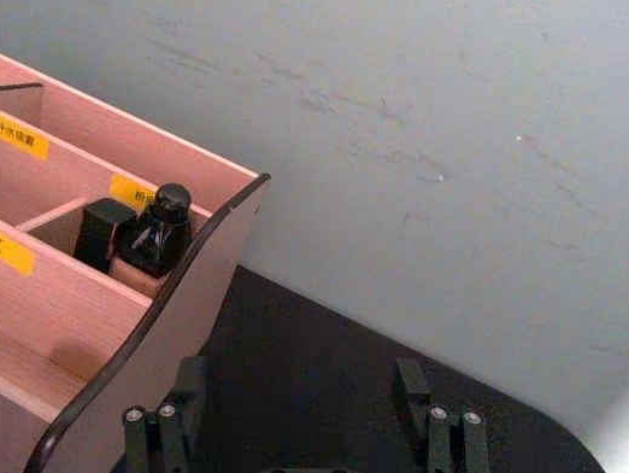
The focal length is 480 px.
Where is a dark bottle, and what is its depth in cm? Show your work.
Pixel: (158, 239)
Opposite edges: (137, 268), (189, 194)
Span in pixels = sqrt((189 - 137)**2 + (268 - 194)**2) = 90 px
Physical span ~ 4.2 cm
Depth = focal length * physical span / span in pixels = 480 * 4.2 / 90 = 22.4 cm
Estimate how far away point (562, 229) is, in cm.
37.1
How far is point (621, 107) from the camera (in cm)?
33.2
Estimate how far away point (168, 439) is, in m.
0.127
